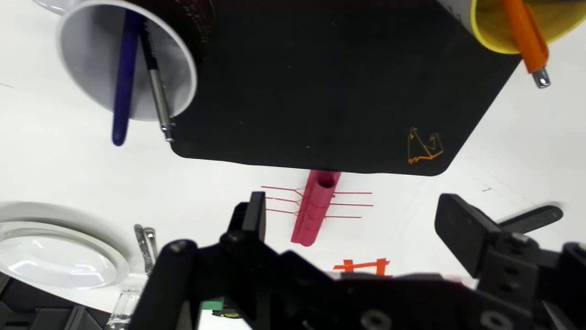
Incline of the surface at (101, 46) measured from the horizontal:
86 deg
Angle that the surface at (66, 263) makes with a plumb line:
89 deg
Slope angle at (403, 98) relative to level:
1 deg
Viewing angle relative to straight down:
45 deg
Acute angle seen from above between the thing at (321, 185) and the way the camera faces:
12 deg
